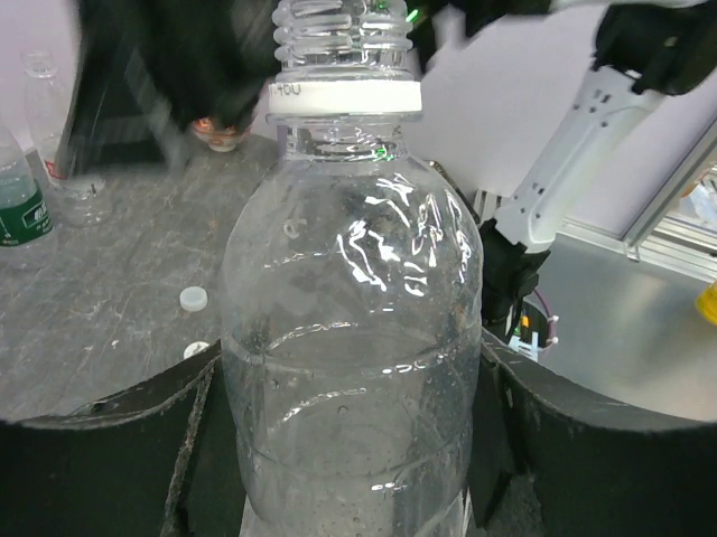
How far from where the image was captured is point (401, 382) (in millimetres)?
81

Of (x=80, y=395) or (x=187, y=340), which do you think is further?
(x=187, y=340)

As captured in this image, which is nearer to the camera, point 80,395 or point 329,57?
point 329,57

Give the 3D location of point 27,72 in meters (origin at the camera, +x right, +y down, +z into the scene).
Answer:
(-0.364, -0.213, 0.467)

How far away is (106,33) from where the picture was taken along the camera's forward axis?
0.182 metres

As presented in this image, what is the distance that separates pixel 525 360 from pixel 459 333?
28 mm

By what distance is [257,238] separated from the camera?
0.085 m

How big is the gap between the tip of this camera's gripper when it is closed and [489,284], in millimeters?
423

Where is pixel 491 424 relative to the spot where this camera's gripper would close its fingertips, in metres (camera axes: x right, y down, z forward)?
(0.031, 0.018, -0.046)

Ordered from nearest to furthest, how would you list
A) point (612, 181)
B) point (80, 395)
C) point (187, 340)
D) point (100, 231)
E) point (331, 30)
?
point (331, 30) < point (80, 395) < point (187, 340) < point (100, 231) < point (612, 181)

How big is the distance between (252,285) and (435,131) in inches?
30.67

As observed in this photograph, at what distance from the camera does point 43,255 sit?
54.6 centimetres

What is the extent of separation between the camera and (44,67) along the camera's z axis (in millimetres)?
471

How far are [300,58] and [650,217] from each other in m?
0.851

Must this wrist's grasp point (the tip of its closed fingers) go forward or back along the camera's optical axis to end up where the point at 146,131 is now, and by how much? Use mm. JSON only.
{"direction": "forward", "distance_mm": 61}

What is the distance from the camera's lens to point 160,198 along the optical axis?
2.210ft

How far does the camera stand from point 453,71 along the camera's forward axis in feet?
2.377

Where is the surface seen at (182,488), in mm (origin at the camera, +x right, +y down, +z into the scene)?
(-32, 39, 77)

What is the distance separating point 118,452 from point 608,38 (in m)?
0.470

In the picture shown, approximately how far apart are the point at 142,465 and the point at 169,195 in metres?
0.694

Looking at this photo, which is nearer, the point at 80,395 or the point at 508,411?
the point at 508,411

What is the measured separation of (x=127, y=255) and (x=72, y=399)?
210mm

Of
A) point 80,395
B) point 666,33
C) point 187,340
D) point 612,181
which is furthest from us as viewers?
point 612,181

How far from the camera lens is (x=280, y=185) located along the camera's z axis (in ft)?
0.285

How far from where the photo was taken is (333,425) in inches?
3.20

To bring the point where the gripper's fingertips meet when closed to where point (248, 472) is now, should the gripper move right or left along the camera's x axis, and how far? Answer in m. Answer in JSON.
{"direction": "left", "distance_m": 0.024}

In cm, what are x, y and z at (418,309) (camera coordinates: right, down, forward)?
(1.0, 0.7, 7.9)
